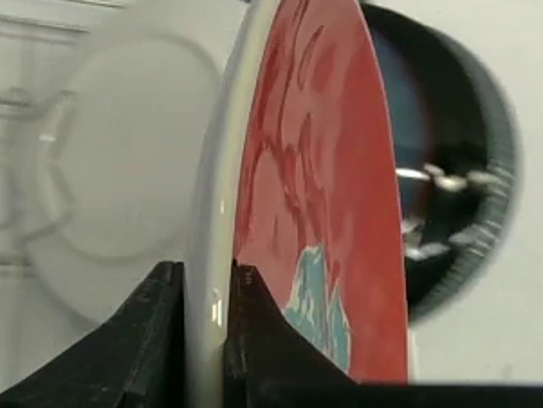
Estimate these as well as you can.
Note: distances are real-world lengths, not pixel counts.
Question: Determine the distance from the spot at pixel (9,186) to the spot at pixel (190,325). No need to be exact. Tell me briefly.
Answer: Roughly 39 cm.

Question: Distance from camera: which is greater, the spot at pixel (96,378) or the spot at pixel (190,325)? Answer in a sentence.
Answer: The spot at pixel (190,325) is further.

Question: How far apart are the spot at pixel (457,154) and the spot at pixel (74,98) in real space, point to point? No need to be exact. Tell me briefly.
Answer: About 21 cm.

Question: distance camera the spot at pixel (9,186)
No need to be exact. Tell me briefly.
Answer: Close to 46 cm.

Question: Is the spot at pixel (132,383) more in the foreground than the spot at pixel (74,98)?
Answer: yes

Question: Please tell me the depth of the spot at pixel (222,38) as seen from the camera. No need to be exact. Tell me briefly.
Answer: Maybe 38 cm.

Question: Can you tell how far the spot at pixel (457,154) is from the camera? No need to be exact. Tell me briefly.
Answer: 38 cm, roughly.

